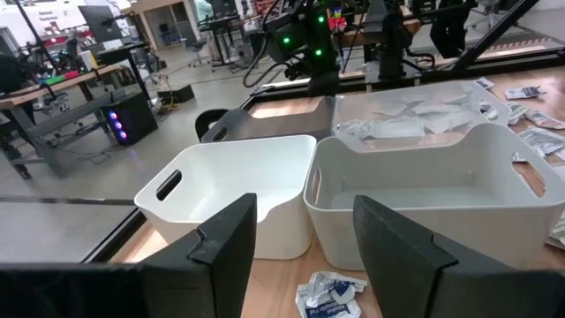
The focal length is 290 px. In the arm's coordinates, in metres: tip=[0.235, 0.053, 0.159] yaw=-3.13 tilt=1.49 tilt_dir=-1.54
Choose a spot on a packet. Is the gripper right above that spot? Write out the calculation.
Packet: at (328, 296)
Spot straight below the gripper: below the picture
Offset right in the picture: about -0.004 m
Offset up in the picture: about 0.092 m
Picture right, in the arm's axes = (cos(yaw), sin(yaw)) = (cos(-3.13), sin(-3.13)) = (-1.000, -0.012)
Picture up, in the arm's axes = (-sin(yaw), cos(yaw)) = (0.012, -1.000)
Move = offset right * picture right + offset up * picture up = -0.004 * (-1.000, -0.012) + 0.092 * (0.012, -1.000) = (0.005, -0.092) m
Goal = tip + move = (0.235, 0.053) + (0.005, -0.092) = (0.240, -0.039) m
Length of the move = sqrt(0.005^2 + (-0.092)^2) = 0.092 m
Lined up (within 0.02 m)? 0.092 >= 0.02, so no
